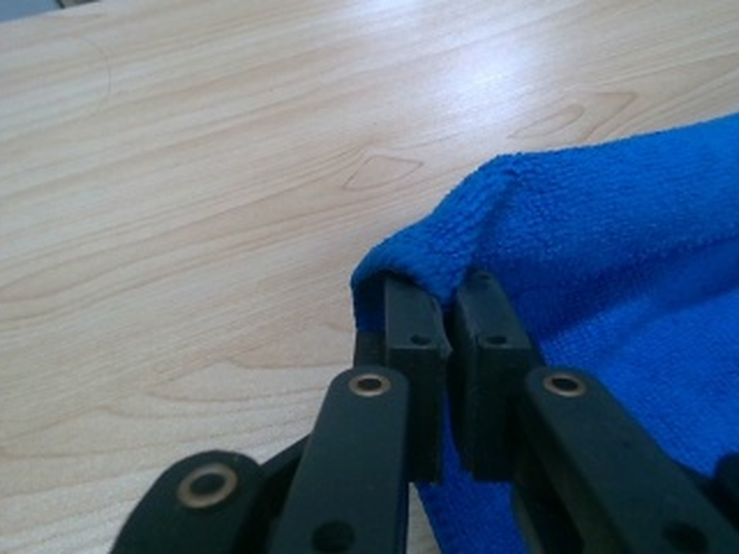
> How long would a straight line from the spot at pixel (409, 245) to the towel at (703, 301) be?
About 9.6 cm
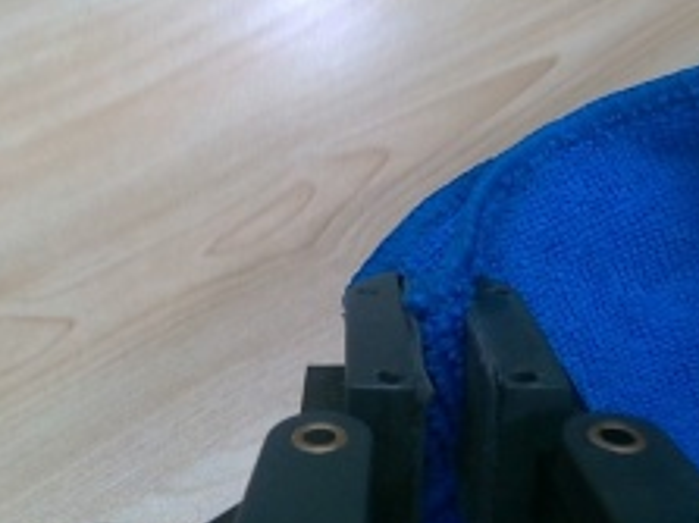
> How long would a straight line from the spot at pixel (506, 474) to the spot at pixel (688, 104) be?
About 7.2 cm
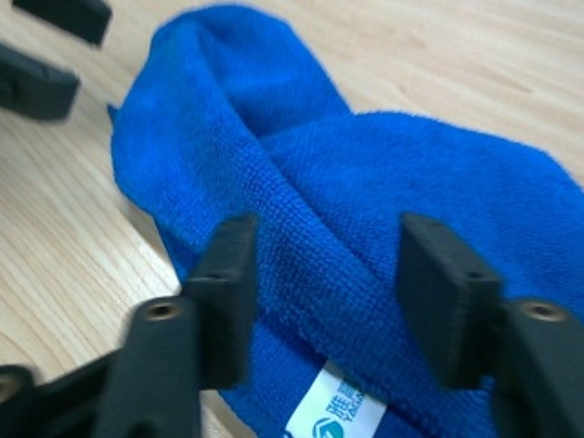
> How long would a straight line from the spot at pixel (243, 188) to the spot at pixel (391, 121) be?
About 7.1 cm
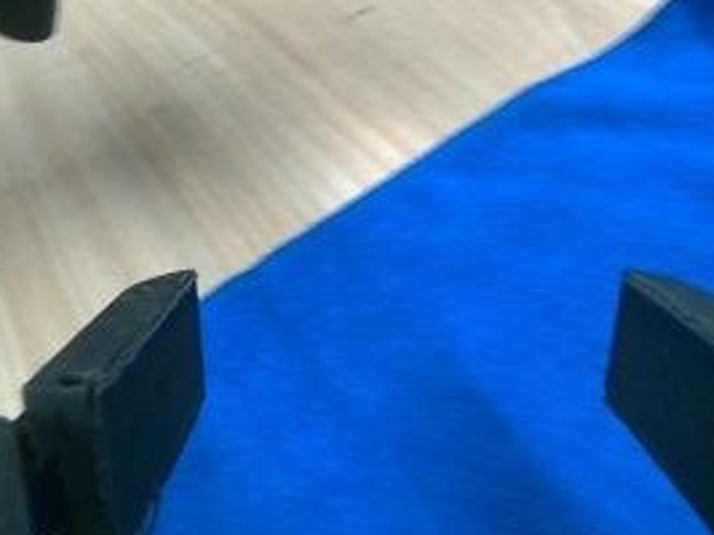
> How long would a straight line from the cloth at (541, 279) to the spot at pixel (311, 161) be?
About 9.3 cm
